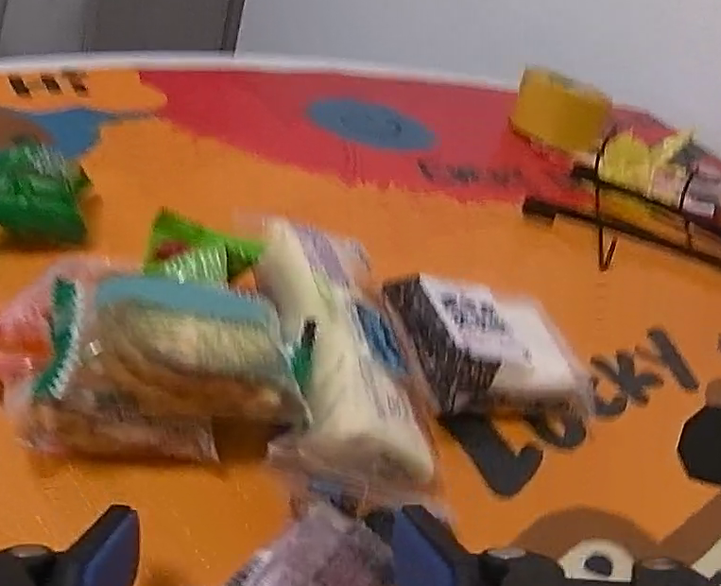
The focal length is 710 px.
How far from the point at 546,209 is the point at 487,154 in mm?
94

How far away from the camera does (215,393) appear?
0.606 ft

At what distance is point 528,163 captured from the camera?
0.50 m

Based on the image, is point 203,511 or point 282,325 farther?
point 282,325

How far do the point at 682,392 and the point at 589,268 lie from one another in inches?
3.86

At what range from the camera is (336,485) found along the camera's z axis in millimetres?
187

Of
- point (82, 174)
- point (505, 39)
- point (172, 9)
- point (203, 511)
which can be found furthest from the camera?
point (172, 9)

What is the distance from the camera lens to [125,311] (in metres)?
0.19

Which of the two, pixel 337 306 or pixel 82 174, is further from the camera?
pixel 82 174

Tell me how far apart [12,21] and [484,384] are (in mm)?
860

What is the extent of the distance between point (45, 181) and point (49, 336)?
89 millimetres

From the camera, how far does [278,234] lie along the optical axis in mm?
259

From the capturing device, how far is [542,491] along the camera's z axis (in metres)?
0.23

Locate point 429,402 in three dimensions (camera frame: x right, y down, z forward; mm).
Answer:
(23, 36, 231)

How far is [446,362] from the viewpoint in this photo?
23.5 centimetres

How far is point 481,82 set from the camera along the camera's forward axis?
2.174ft

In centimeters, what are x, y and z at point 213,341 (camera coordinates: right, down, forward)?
(-4.0, 1.3, 18.9)

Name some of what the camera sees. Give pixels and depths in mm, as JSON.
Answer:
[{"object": "teal-topped cracker pack", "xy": [173, 356], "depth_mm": 180}, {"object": "black-and-white sandwich pack", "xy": [485, 342], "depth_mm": 238}, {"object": "long cream bar", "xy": [352, 356], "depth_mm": 208}]
